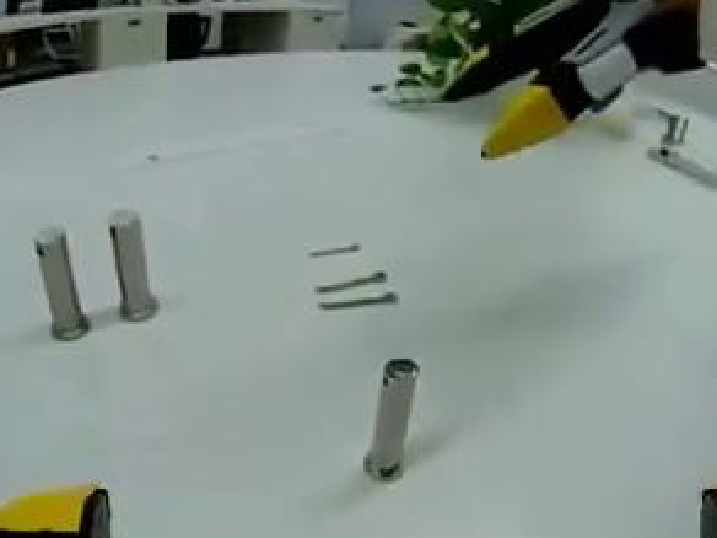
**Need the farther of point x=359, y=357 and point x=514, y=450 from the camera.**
point x=359, y=357

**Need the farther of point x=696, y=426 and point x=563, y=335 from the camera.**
point x=563, y=335

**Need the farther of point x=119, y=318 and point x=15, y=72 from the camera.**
point x=15, y=72

